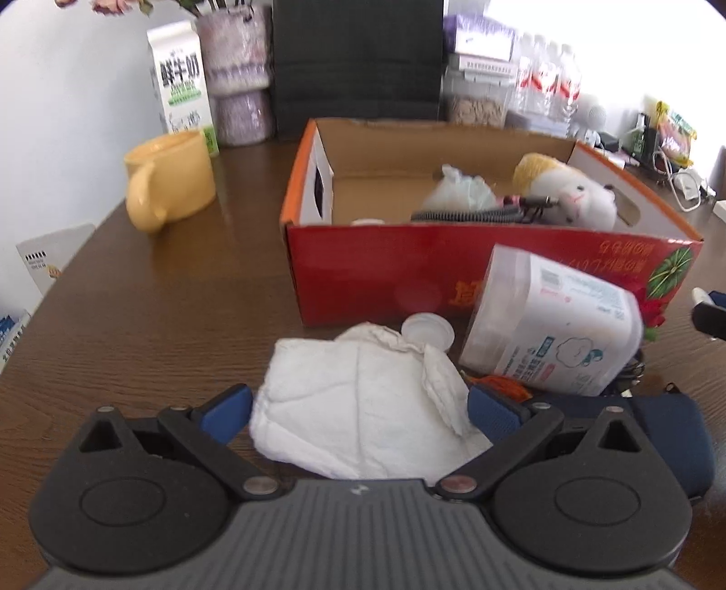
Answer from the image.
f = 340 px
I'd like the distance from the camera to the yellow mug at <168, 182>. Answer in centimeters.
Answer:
27.8 cm from the camera.
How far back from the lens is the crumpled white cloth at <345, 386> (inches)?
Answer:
It's roughly 5.6 in from the lens.
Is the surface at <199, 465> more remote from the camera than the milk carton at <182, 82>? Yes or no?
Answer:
no
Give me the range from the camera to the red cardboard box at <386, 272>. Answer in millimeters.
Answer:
Somewhere near 171 mm.
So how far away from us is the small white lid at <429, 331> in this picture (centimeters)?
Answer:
It's 18.5 cm away.
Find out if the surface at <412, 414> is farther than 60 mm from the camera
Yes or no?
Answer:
yes
